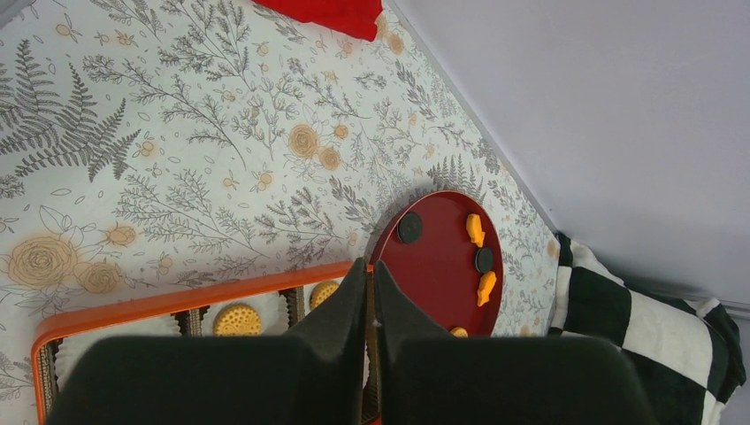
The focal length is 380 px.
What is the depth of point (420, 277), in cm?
57.6
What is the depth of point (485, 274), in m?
0.665
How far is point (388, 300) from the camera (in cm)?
10.2
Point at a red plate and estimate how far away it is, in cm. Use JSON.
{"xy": [431, 265], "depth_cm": 59.2}
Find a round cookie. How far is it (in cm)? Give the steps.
Location: (238, 319)
Endpoints: (215, 320), (260, 320)
Apparent span = 260 - 215 = 45 px
Real span: about 4.5 cm
Distance = focal length * real span / apparent span = 380 * 4.5 / 45 = 38.0 cm
